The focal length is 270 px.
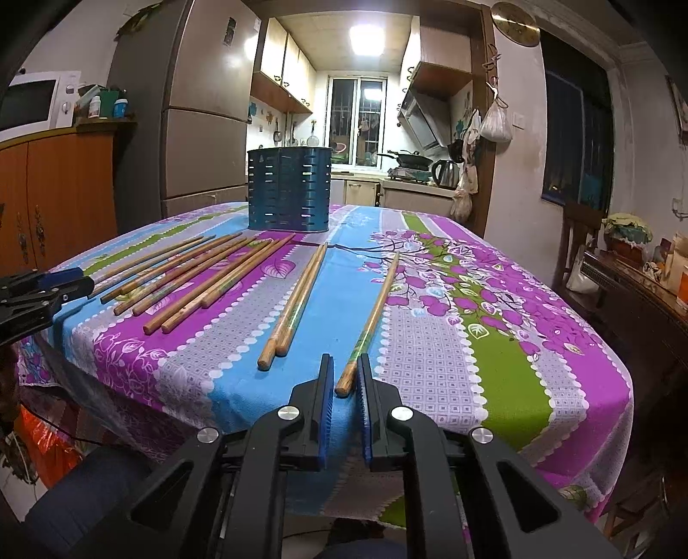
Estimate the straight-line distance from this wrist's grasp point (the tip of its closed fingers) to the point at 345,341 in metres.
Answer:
0.033

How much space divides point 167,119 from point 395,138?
305.1 cm

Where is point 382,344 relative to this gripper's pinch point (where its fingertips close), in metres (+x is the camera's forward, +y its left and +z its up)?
(0.030, -0.024, 0.005)

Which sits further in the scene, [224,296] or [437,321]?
[224,296]

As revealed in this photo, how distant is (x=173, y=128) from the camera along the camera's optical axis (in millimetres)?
670

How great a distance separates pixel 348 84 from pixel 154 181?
10.681 feet

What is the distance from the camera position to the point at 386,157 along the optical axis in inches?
123.62

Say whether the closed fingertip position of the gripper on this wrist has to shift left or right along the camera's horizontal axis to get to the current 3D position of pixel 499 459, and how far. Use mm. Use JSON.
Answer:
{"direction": "right", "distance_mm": 43}

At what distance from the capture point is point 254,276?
247mm

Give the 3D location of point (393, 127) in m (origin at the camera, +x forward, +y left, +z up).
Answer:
(2.943, -0.664, 2.172)

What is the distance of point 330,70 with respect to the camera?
2.631 meters

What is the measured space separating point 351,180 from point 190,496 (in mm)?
3164

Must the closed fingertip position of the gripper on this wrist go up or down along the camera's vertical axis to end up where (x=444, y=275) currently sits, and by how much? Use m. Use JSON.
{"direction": "up", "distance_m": 0.056}

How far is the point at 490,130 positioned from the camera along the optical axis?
3.334ft

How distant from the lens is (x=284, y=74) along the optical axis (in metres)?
1.776

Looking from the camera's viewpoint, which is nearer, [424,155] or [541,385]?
[541,385]

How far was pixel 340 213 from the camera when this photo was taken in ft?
2.069

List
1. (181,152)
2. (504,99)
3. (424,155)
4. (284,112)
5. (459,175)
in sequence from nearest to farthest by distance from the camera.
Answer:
(181,152) → (504,99) → (459,175) → (424,155) → (284,112)

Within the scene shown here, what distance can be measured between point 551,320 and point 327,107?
3.734 m

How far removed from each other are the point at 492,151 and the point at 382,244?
126.1 centimetres

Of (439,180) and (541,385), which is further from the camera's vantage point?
(439,180)

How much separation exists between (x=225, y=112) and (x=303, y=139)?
249.2 cm

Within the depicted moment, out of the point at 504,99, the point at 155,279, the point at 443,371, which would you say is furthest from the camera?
the point at 504,99

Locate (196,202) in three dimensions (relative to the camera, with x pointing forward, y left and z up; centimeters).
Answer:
(90.9, 59.0, 36.5)

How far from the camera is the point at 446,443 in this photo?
69mm

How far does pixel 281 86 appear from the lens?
5.941 ft

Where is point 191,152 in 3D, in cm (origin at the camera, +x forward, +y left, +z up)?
(80.7, 58.8, 54.8)
